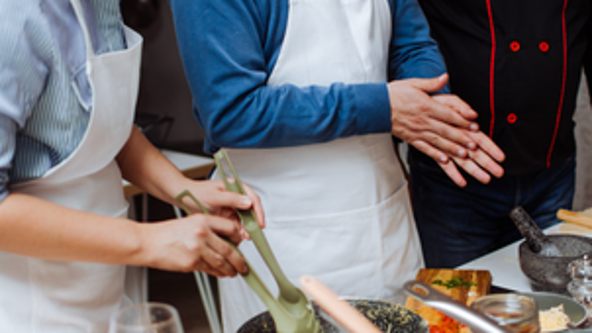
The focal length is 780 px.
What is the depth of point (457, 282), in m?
1.57
